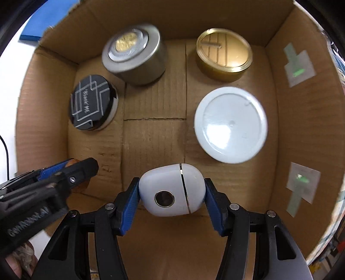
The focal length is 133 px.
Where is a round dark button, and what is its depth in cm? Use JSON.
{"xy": [165, 199], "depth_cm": 9.7}
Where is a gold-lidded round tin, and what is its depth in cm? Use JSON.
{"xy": [224, 55], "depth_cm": 10.1}
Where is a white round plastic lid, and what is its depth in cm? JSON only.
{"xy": [230, 124], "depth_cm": 10.0}
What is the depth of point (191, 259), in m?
0.081
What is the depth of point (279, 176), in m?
0.117
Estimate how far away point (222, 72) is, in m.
0.110
